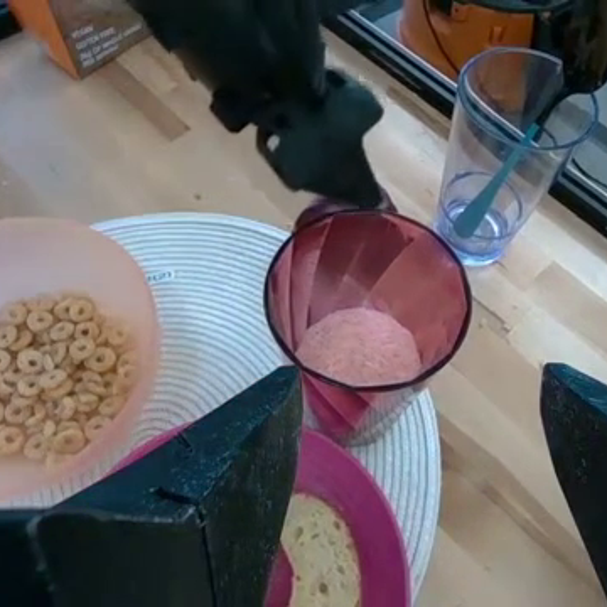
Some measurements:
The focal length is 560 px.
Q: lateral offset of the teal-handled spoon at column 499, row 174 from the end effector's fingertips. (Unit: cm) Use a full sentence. I need to move sideways to line up with the teal-handled spoon at column 499, row 174, and the move is 6.5cm to the right.
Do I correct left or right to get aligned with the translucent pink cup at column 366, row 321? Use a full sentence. To center on the translucent pink cup at column 366, row 321, the arm must translate left.
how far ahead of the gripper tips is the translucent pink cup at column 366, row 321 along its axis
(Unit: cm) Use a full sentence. The along-axis distance from the fingertips to the translucent pink cup at column 366, row 321 works out to 21.0cm.
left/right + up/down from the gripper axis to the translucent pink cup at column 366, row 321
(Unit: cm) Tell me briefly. You'd move 1.7cm to the left and 7.0cm down.
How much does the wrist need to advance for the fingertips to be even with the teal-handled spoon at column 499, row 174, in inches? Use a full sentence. Along the tool axis, the teal-handled spoon at column 499, row 174 sits beyond the tool tip by 9.9in.
